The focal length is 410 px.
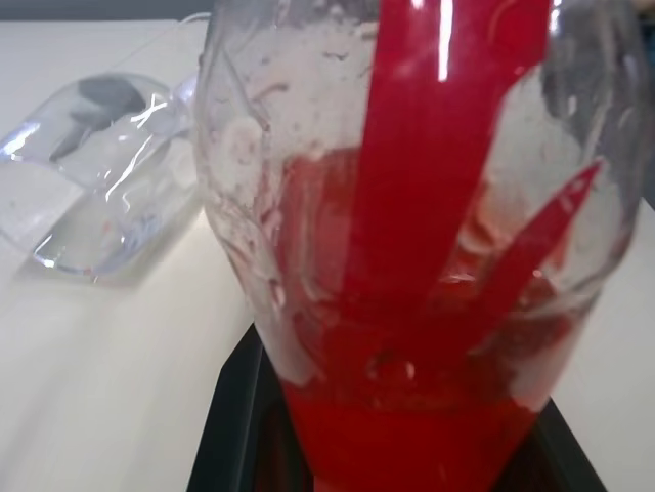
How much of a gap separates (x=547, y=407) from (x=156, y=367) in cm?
12.2

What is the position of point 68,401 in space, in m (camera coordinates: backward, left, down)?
(-0.131, 0.086, 0.051)

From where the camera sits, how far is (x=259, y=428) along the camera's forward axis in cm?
5.8

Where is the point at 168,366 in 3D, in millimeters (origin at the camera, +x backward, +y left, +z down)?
(-140, 55, 41)

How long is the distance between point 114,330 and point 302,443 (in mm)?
117

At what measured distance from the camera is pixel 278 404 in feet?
0.21

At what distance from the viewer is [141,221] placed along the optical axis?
0.19m

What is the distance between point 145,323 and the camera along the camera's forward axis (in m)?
0.15

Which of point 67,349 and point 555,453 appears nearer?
point 555,453

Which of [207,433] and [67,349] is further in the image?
[67,349]

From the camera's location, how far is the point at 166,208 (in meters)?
0.19

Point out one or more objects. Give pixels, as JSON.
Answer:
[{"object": "red drink", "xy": [409, 431]}, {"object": "wine glass", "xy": [93, 172]}]

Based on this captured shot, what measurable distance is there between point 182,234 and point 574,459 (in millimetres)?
167

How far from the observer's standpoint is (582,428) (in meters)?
0.12

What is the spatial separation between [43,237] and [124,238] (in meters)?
0.04

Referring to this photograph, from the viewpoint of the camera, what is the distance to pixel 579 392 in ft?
0.41

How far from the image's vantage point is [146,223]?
0.615 ft
